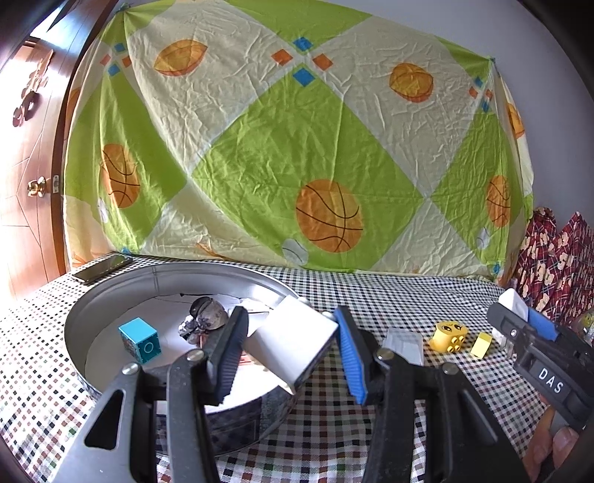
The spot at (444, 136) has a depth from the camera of 41.7 centimeters.
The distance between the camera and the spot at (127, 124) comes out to 37.7 centimeters.
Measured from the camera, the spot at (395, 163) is 44.0 centimeters away.
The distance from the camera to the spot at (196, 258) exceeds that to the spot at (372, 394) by 44.5 centimeters.
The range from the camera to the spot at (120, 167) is 40.5 centimeters.
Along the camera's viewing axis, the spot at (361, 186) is 45.4 centimeters out.
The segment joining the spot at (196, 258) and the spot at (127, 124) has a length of 39.1 centimeters.
